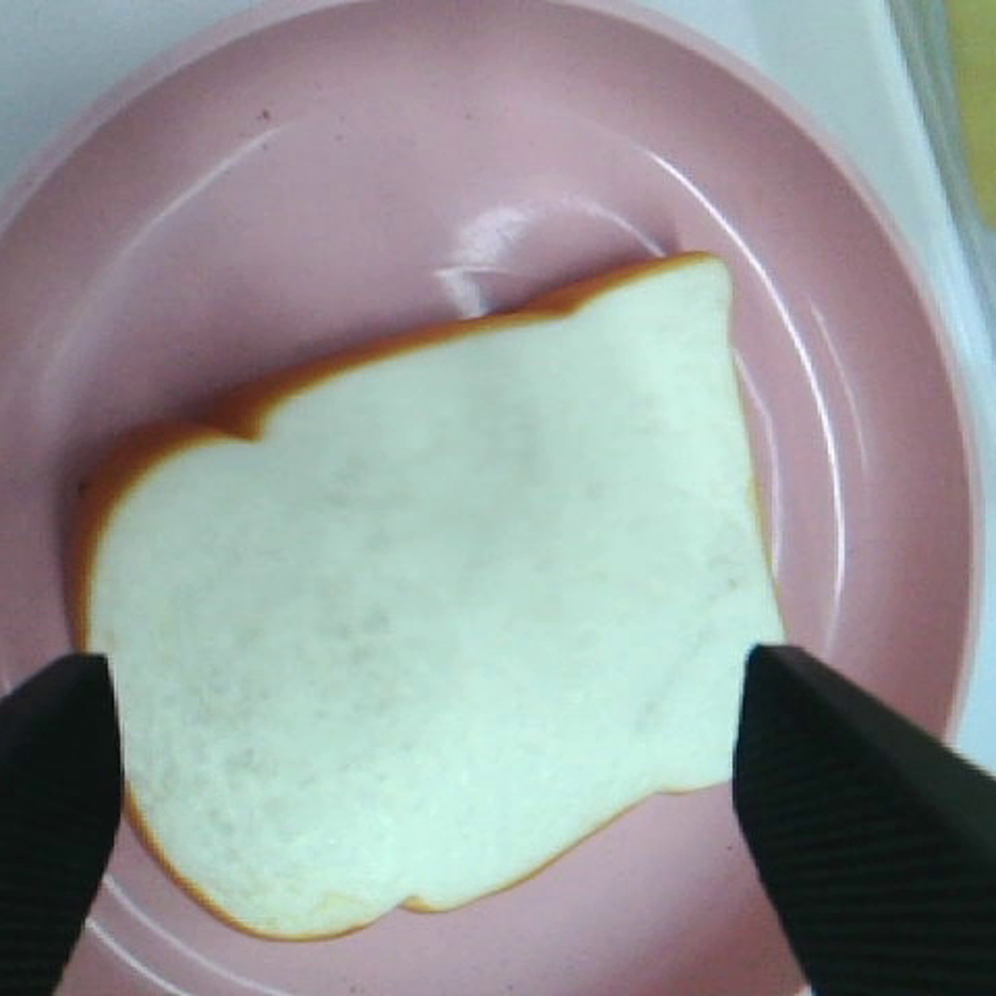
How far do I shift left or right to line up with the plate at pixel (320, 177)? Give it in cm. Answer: Left: 1.7 cm.
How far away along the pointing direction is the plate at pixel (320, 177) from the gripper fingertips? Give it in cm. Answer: Roughly 8.7 cm.
